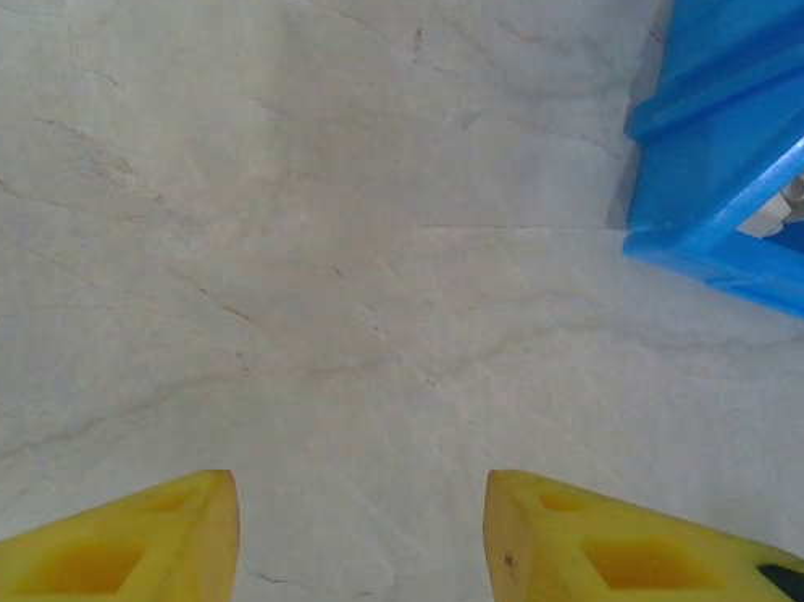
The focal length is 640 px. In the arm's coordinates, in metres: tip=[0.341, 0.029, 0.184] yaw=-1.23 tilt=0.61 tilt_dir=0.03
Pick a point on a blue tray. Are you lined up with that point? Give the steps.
Blue tray: at (772, 45)
Where the gripper would land if it went straight down: (271, 404)
Offset right in the image ~ 0.156 m
Offset up in the image ~ 0.120 m
Image right, in the arm's axes = (cos(yaw), sin(yaw)) = (cos(-1.23), sin(-1.23)) = (0.334, -0.942)
Image up, in the arm's axes = (-sin(yaw), cos(yaw)) = (0.942, 0.334)
Move = offset right * image right + offset up * image up = 0.156 * (0.334, -0.942) + 0.120 * (0.942, 0.334) = (0.165, -0.107) m
New position = tip + move = (0.341, 0.029) + (0.165, -0.107) = (0.506, -0.078) m
Length of the move = sqrt(0.165**2 + (-0.107)**2) = 0.197 m
Lined up (within 0.02 m)? 0.197 >= 0.02, so no
